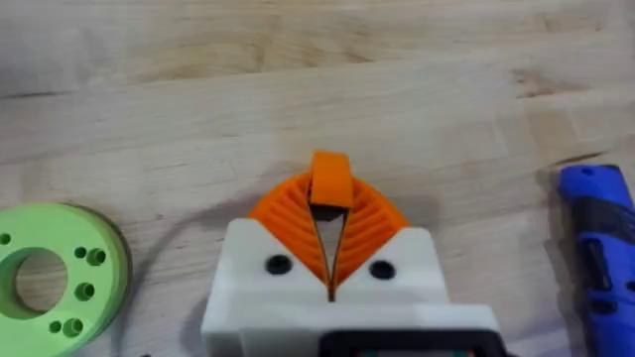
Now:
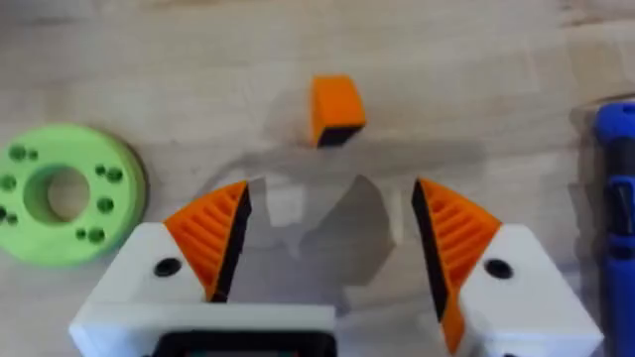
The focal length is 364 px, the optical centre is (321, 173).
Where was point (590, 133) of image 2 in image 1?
[556, 193]
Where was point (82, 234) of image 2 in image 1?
[57, 326]
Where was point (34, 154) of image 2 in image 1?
[6, 238]
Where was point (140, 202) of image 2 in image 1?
[123, 285]
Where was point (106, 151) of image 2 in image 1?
[88, 230]
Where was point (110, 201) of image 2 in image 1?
[90, 286]
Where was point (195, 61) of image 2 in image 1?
[182, 135]
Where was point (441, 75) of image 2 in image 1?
[418, 143]
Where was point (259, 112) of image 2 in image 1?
[247, 183]
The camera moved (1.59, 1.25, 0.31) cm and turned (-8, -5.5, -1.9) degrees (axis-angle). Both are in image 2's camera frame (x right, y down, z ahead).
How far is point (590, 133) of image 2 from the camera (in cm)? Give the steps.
Same point in image 1: (556, 193)
Lens distortion: small
With the camera's turn undone = (556, 193) rotated by (8, 5.5, 1.9) degrees = (609, 151)
Shift in x = 609 - 590 = 19 px
Pixels from centre = 609 - 321 = 288 px
Depth = (focal length · move right - pixels from centre · move ahead) / shift = (364 · 1.59 - 288 · 0.31) / 19 = (578.76 - 89.28) / 19 = 489.48 / 19 = 25.8 cm
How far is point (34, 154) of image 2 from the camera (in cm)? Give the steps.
Same point in image 1: (6, 238)
Lens distortion: small
With the camera's turn undone = (6, 238) rotated by (8, 5.5, 1.9) degrees = (65, 175)
Shift in x = 65 - 34 = 31 px
Pixels from centre = 65 - 321 = -256 px
Depth = (focal length · move right - pixels from centre · move ahead) / shift = (364 · 1.59 - (-256) · 0.31) / 31 = (578.76 - (-79.36)) / 31 = 658.12 / 31 = 21.2 cm
